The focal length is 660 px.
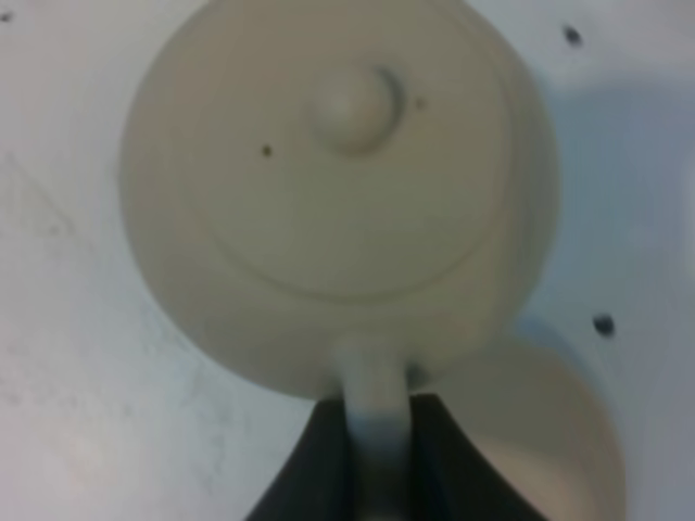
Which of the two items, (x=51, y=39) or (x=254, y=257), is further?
(x=51, y=39)

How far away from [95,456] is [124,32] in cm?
15.4

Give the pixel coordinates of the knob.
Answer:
[353,106]

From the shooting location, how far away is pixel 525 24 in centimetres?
25.6

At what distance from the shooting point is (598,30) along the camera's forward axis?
0.259m

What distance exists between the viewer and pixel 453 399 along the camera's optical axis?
0.236 m

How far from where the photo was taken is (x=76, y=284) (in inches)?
9.43

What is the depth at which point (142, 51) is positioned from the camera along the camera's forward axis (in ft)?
0.805

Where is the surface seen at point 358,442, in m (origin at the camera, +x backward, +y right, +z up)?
(-0.102, 0.001, -0.028)

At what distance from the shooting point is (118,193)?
24.2cm

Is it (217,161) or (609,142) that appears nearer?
(217,161)

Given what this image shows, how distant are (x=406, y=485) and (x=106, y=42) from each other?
0.206 meters

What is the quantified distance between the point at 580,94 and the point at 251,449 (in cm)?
18.4

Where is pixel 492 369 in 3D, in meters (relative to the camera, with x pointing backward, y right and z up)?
(-0.240, 0.052, -0.039)

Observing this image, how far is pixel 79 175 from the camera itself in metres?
0.242

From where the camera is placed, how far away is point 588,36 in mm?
259

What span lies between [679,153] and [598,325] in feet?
0.246

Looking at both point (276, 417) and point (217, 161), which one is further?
point (276, 417)
